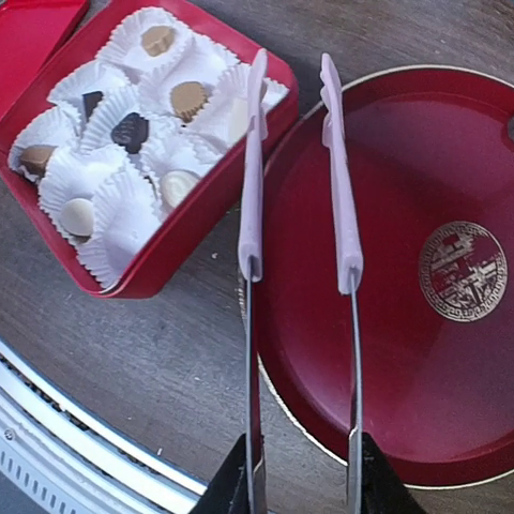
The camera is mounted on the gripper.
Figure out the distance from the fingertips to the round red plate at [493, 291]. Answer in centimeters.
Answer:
19.8cm
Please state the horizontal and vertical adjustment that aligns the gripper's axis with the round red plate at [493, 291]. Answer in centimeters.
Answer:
13.6cm right and 3.1cm down
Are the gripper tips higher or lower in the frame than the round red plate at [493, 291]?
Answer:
lower
